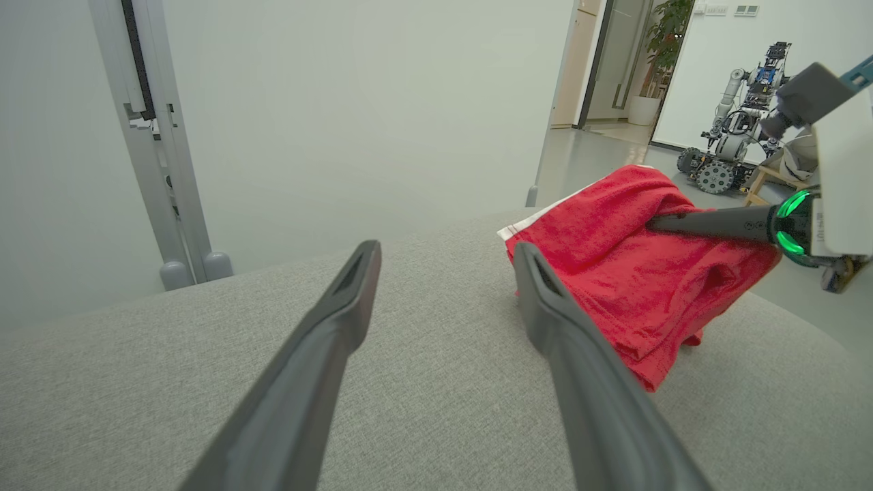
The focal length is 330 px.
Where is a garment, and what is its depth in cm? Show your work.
Position in the image: (635, 273)
Opposite edges: (577, 192), (711, 320)
Size in pixels = √((711 - 577)² + (320 - 192)²) = 185 px
True size ≈ 13.6 cm
Depth = focal length × true size / size in pixels = 330 × 13.6 / 185 = 24.3 cm
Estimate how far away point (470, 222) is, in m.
0.53
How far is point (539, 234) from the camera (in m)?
0.29
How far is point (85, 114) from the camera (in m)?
0.43
